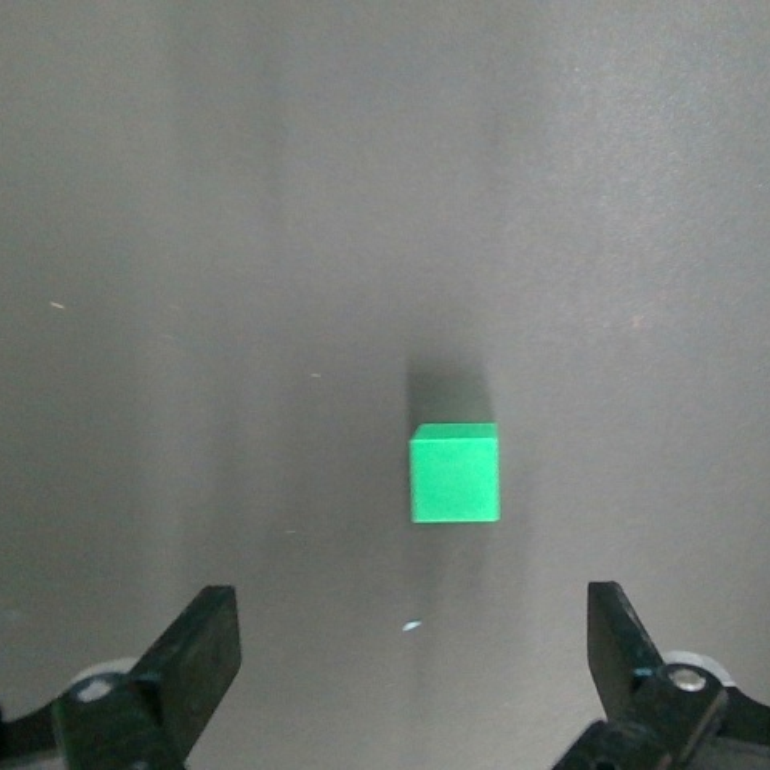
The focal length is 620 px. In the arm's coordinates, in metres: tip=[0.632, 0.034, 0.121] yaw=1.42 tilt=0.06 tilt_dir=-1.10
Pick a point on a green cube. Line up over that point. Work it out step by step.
Green cube: at (454, 456)
Spot straight below the gripper: (439, 517)
Offset right in the image ~ 0.006 m
Offset up in the image ~ 0.025 m
Image right, in the arm's axes = (cos(yaw), sin(yaw)) = (cos(1.42), sin(1.42)) = (0.150, 0.989)
Image up, in the arm's axes = (-sin(yaw), cos(yaw)) = (-0.989, 0.150)
Move = offset right * image right + offset up * image up = 0.006 * (0.150, 0.989) + 0.025 * (-0.989, 0.150) = (-0.024, 0.010) m
Target = tip + move = (0.632, 0.034) + (-0.024, 0.010) = (0.608, 0.044) m
Length of the move = sqrt((-0.024)**2 + 0.010**2) = 0.026 m
Lined up before the move (within 0.02 m)? 0.026 >= 0.02, so no
